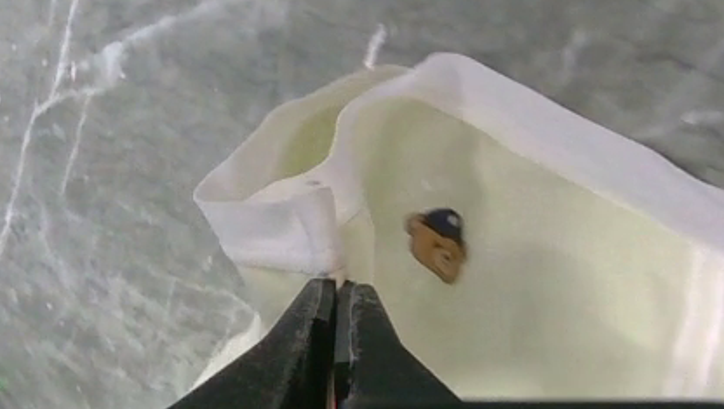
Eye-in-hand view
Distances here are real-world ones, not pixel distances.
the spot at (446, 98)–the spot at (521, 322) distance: 6 cm.
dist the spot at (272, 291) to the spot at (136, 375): 19 cm.
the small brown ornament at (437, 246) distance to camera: 21 cm.
